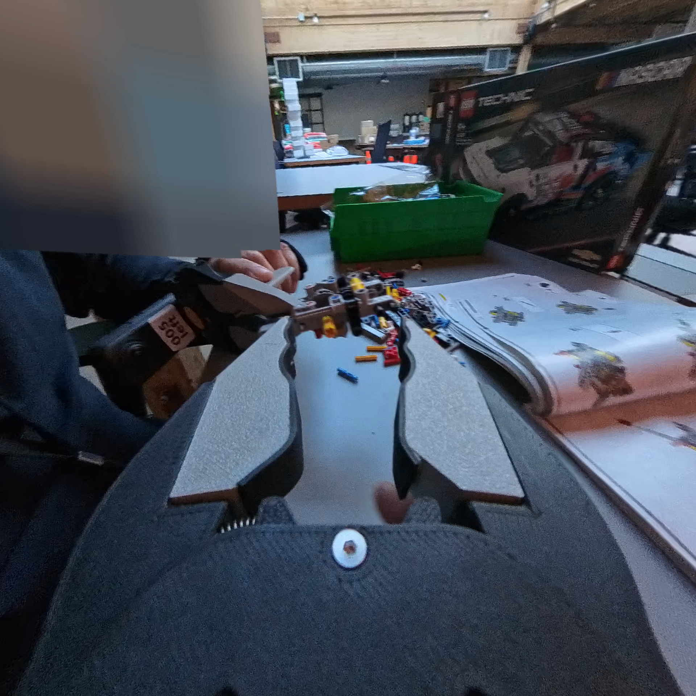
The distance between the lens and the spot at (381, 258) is 547 millimetres.
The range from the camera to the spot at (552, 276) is 455 millimetres.
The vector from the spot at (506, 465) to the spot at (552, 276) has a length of 498 millimetres.
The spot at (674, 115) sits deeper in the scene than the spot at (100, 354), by 121 millimetres.
